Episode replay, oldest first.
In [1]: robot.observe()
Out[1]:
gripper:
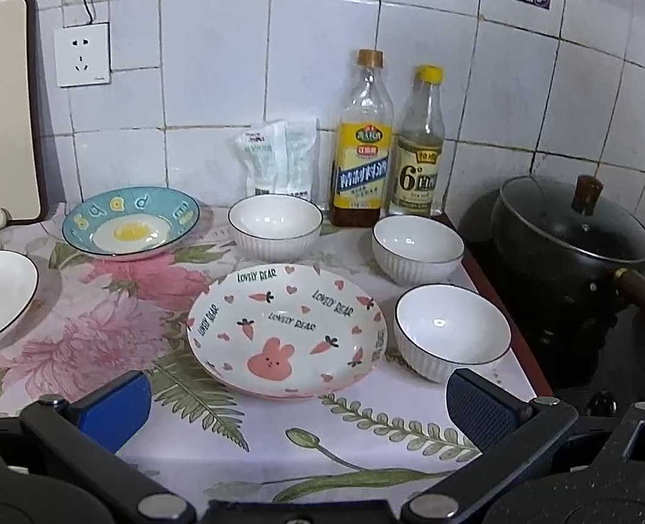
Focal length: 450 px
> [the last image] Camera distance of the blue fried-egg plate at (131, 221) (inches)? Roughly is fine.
26 inches
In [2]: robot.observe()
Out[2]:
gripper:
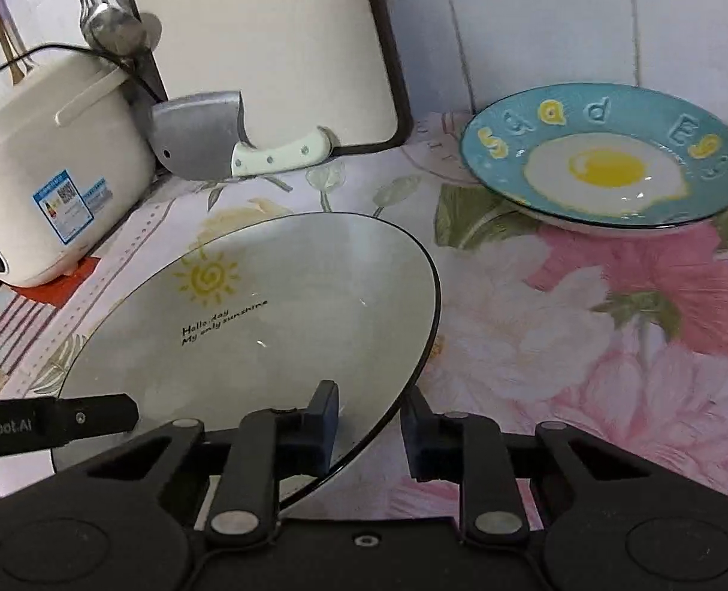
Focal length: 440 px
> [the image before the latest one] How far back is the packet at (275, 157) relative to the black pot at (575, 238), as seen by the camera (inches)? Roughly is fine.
5 inches
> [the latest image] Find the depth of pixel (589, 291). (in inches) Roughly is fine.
8 inches
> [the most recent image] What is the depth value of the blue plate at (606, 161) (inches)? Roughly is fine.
11 inches
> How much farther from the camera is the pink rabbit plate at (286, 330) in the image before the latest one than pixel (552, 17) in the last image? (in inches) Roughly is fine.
8 inches
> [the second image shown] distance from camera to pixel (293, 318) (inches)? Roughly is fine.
8 inches
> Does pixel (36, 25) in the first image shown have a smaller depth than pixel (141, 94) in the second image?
no
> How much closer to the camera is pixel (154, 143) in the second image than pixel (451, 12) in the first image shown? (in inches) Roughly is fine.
5 inches
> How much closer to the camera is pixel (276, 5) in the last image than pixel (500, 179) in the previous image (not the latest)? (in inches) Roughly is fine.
17 inches
